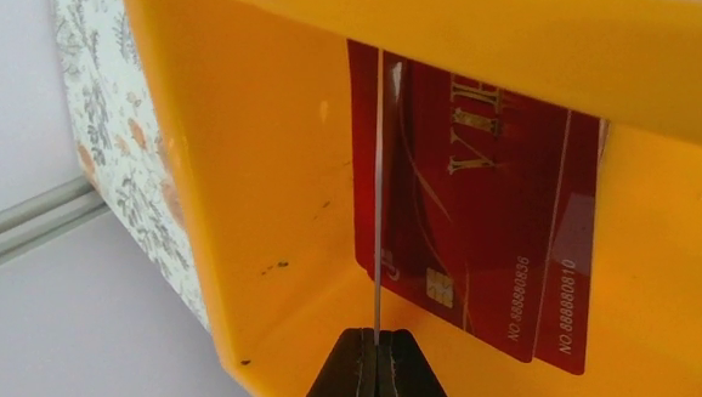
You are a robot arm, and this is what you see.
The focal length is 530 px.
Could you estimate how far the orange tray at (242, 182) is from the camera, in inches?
about 4.7 inches
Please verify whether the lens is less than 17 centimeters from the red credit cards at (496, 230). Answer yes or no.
yes
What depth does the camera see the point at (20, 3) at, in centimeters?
about 33.7 centimeters
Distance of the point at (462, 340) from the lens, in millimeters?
about 141 millimeters
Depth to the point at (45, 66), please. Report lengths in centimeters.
about 38.6 centimeters
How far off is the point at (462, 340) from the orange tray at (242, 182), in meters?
about 0.071 meters
